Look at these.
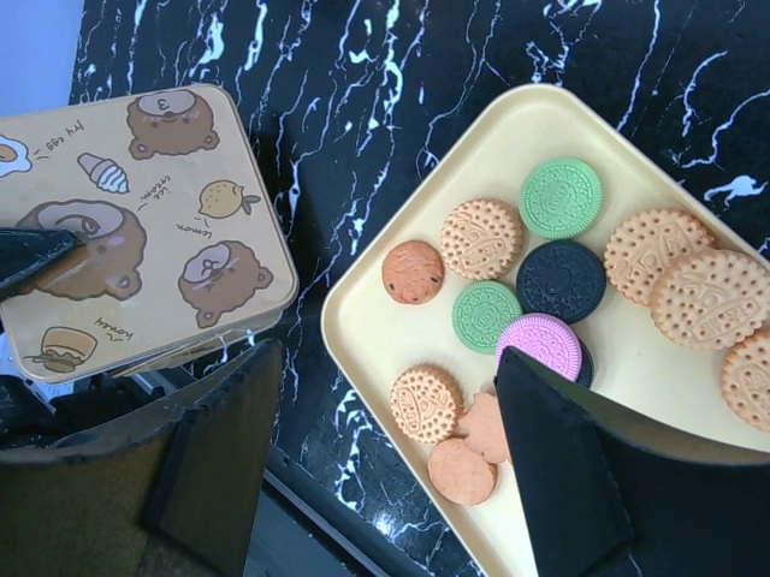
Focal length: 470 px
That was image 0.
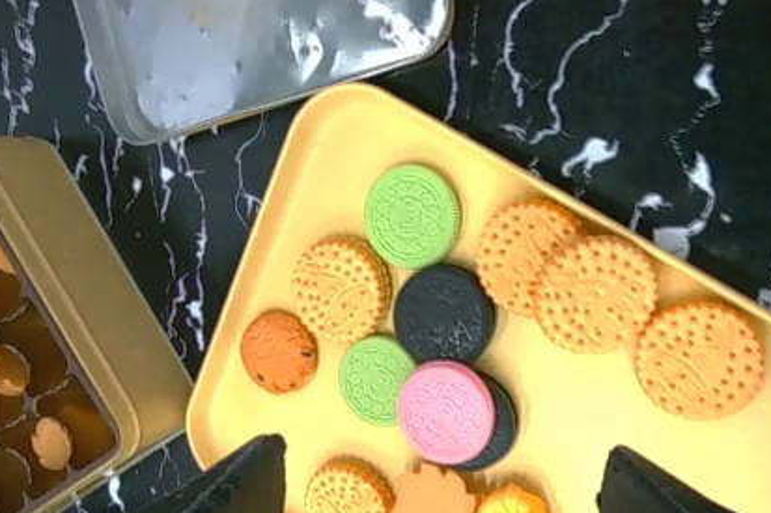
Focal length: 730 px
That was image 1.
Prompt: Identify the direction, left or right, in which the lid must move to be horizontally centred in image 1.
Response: Right.

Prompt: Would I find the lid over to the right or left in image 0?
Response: Left.

